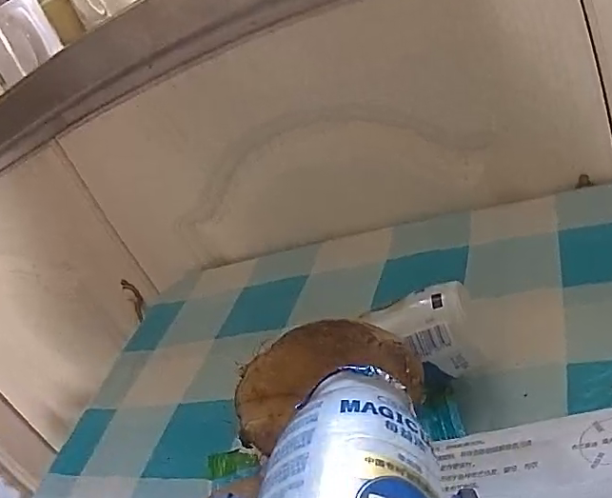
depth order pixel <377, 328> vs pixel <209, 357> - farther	Pixel <209, 357>.
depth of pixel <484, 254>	33.7 cm.
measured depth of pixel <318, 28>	35.4 cm.
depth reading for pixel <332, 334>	23.8 cm.
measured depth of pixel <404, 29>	33.8 cm.
